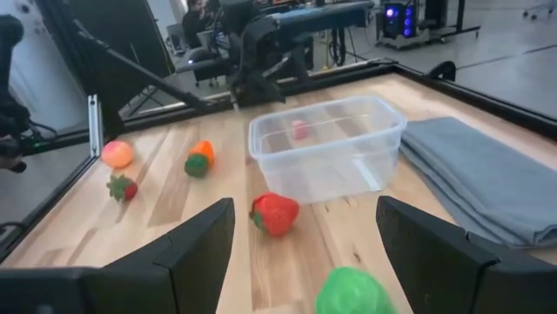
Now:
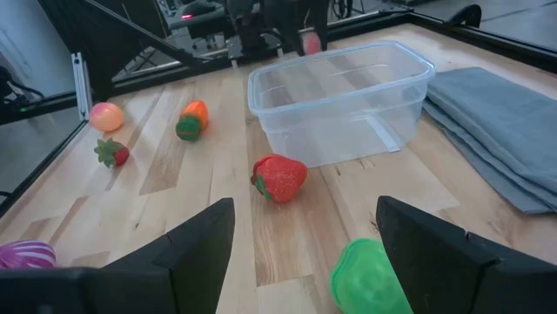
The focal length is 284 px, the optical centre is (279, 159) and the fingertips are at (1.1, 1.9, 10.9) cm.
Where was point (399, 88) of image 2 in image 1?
[379, 137]
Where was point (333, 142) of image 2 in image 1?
[324, 182]
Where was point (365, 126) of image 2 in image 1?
[353, 169]
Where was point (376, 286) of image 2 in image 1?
[352, 306]
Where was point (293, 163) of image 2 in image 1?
[287, 201]
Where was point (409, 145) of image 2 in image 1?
[390, 185]
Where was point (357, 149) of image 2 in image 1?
[344, 188]
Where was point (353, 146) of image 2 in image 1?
[341, 186]
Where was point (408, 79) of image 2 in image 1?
[386, 130]
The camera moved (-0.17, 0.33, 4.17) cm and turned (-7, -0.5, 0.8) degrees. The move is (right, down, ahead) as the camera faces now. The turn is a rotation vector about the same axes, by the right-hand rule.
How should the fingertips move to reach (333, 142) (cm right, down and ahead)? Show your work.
In image 1: (324, 182)
Lens distortion: small
With the camera's turn undone = (324, 182) rotated by (7, 0.5, -0.8) degrees = (327, 147)
Parallax in x = 327 - 333 = -6 px, too small to triangulate
Estimated depth ≈ 28.2 cm
Right of the camera = (x - centre x) * depth / focal length = (333 - 279) * 28.2 / 284 = 5.4 cm
Down from the camera = (y - centre y) * depth / focal length = (142 - 159) * 28.2 / 284 = -1.7 cm
From the fingertips = (right, down, depth) - fingertips = (5.4, -1.7, 28.2) - (1.1, 1.9, 10.9) = (4.3, -3.6, 17.3) cm
Between the fingers? no
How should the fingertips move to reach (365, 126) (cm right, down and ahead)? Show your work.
In image 1: (353, 169)
Lens distortion: small, but the parallax is too slight for a reliable depth
Estimated depth ≈ 27.1 cm
Right of the camera = (x - centre x) * depth / focal length = (365 - 279) * 27.1 / 284 = 8.2 cm
Down from the camera = (y - centre y) * depth / focal length = (126 - 159) * 27.1 / 284 = -3.1 cm
From the fingertips = (right, down, depth) - fingertips = (8.2, -3.1, 27.1) - (1.1, 1.9, 10.9) = (7.1, -5.0, 16.2) cm
Between the fingers? no
